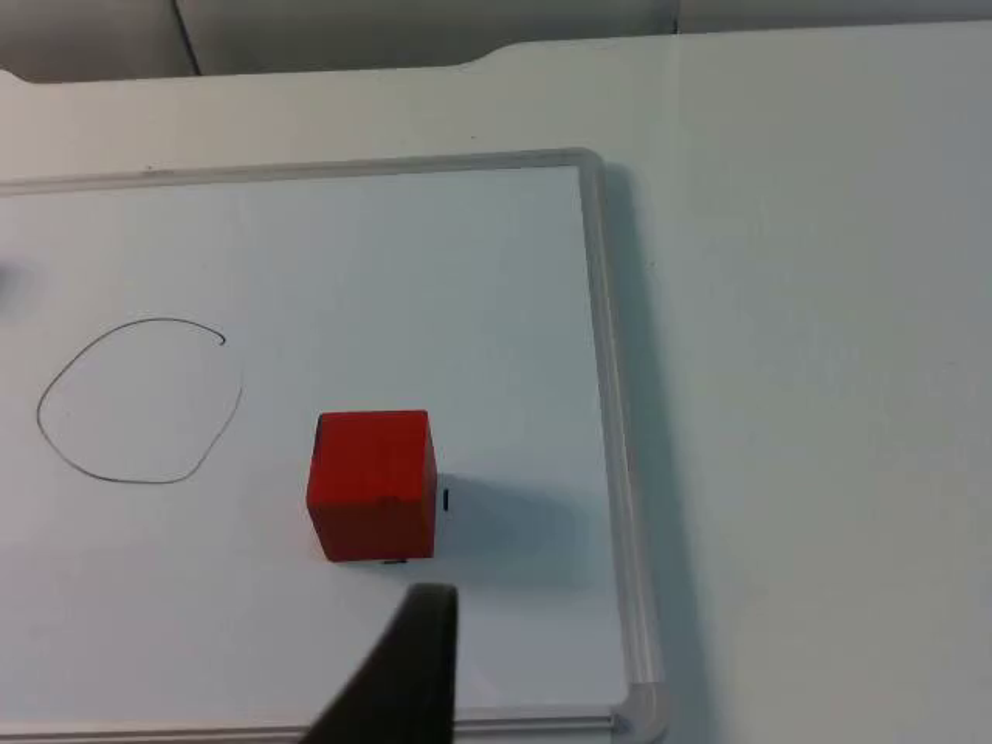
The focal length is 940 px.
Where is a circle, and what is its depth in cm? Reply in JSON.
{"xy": [138, 399], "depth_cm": 51.3}
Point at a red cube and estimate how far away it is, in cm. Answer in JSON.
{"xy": [371, 482], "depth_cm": 40.1}
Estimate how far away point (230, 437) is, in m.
0.492
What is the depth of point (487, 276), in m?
0.563
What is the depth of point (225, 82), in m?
0.739
